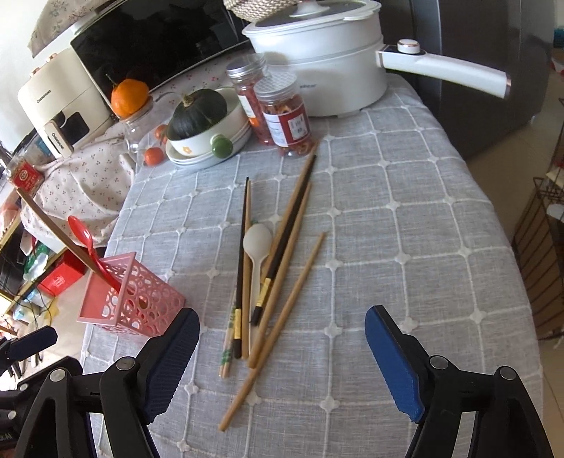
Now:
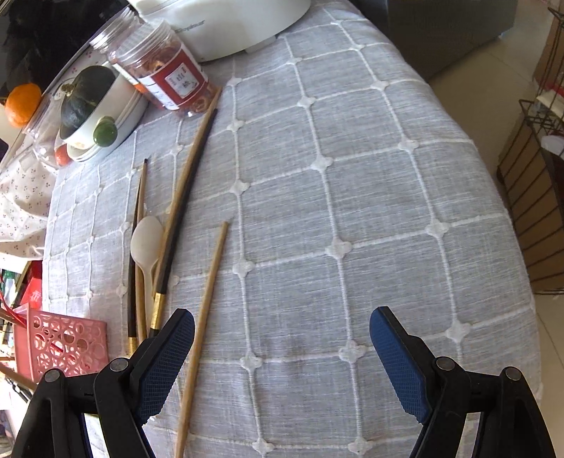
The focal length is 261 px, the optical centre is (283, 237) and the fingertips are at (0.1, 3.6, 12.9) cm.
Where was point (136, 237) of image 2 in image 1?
[251, 235]
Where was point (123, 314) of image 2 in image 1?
[213, 291]
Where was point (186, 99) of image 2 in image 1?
[296, 141]
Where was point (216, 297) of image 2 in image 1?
[309, 283]
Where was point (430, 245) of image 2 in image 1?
[460, 261]
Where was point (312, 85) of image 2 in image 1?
[388, 152]
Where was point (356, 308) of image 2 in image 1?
[412, 296]
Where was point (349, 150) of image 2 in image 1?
[412, 199]
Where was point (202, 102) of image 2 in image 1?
[305, 147]
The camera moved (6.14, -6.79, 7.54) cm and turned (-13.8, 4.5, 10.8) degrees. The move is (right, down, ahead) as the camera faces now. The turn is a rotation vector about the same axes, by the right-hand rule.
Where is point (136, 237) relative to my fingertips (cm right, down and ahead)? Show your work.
Match in image 1: (251, 235)
Lens distortion: too large to triangulate
Depth ≈ 22.1 cm
Right of the camera ≈ -14.0 cm
Down from the camera ≈ 0.0 cm
From the fingertips = (right, down, depth) - fingertips = (-14.0, 0.0, 22.1) - (0.1, 3.6, 12.9) = (-14.1, -3.6, 9.2) cm
Would the fingertips close on that exact spot? no
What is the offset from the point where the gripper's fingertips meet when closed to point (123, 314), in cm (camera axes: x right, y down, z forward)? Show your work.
Match in image 1: (213, 291)
Lens distortion: too large to triangulate
Depth ≈ 22.2 cm
Right of the camera ≈ -16.4 cm
Down from the camera ≈ 7.9 cm
From the fingertips = (right, down, depth) - fingertips = (-16.4, 7.9, 22.2) - (0.1, 3.6, 12.9) = (-16.5, 4.3, 9.3) cm
Would the fingertips close on that exact spot? no
